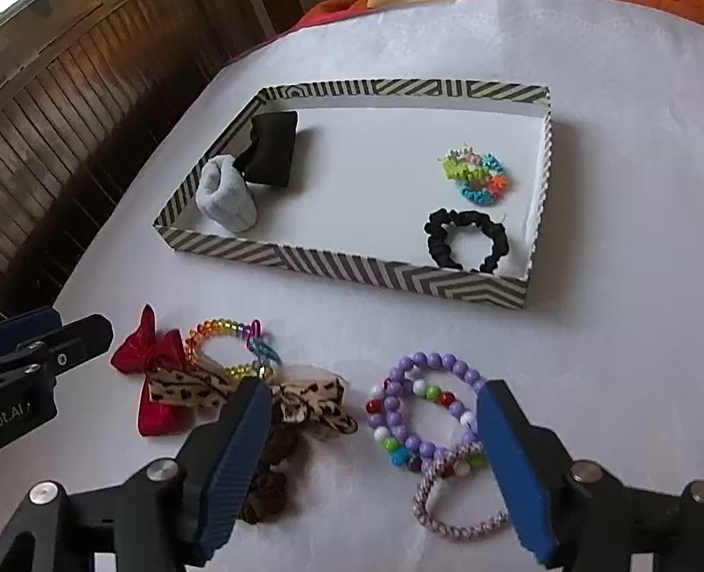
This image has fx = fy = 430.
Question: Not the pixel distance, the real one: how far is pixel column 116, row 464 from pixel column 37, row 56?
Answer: 20 inches

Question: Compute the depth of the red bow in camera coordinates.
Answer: 12 inches

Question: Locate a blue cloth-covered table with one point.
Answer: Can't see any blue cloth-covered table

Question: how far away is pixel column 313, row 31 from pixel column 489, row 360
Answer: 19 inches

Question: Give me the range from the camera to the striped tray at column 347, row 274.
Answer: 12 inches

